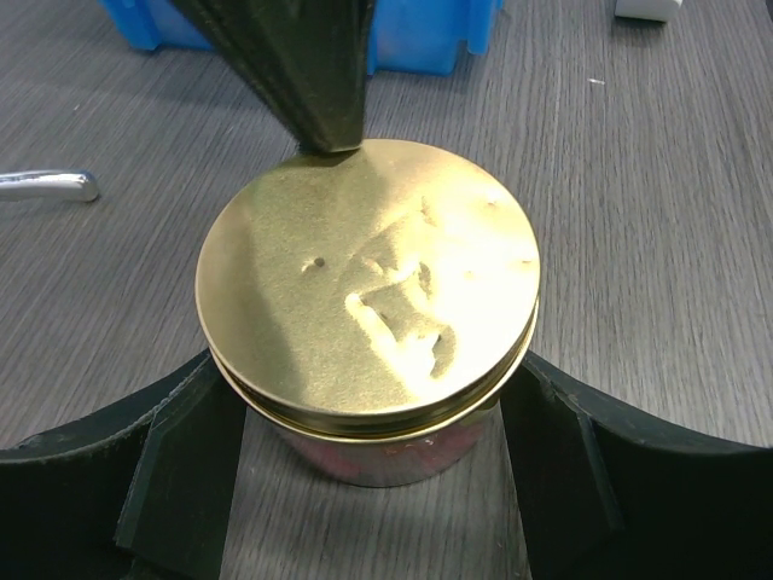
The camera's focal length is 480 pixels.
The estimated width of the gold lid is 7.6 cm.
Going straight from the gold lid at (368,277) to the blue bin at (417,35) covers 18.1 cm.
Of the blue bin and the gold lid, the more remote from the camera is the blue bin.
